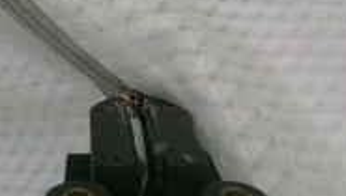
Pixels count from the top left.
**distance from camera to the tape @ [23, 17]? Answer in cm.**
Somewhere near 9.5 cm.

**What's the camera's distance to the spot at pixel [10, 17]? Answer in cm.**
10.3 cm, roughly.

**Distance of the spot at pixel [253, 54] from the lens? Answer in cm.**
That's 13.4 cm.

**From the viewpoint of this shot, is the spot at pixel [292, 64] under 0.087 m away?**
No

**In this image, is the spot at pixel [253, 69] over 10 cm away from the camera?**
Yes

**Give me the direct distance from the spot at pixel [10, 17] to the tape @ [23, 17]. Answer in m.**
Somewhere around 0.011 m.

